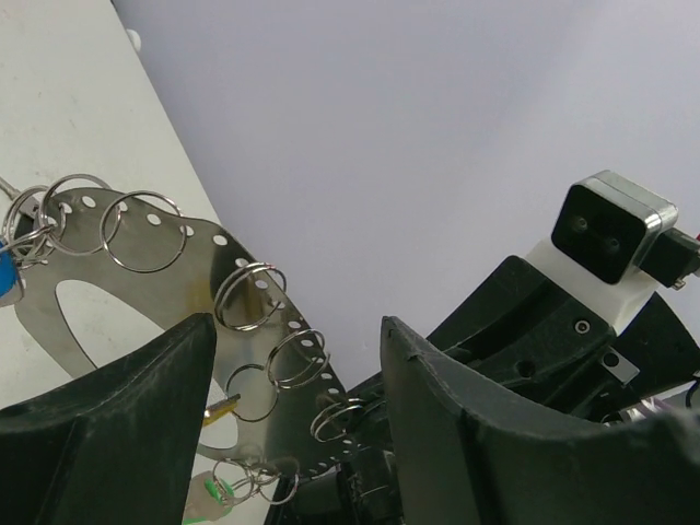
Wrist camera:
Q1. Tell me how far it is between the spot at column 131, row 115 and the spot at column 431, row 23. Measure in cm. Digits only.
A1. 45.0

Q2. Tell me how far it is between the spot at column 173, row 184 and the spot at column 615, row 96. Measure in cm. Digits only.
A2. 64.1

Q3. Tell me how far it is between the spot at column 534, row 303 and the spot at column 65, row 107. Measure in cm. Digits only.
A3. 43.9

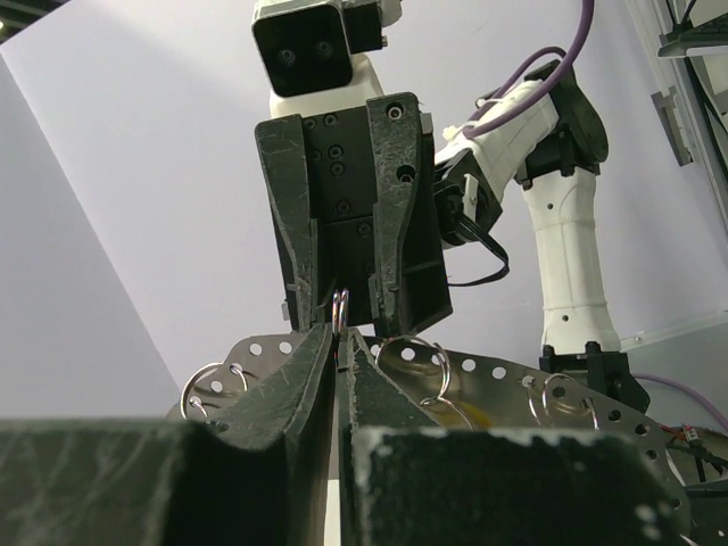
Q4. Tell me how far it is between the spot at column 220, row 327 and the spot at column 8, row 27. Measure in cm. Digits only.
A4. 71.5

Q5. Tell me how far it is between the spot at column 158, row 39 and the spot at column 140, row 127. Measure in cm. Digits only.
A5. 15.8

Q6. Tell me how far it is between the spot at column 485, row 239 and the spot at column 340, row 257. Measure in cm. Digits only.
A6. 16.7

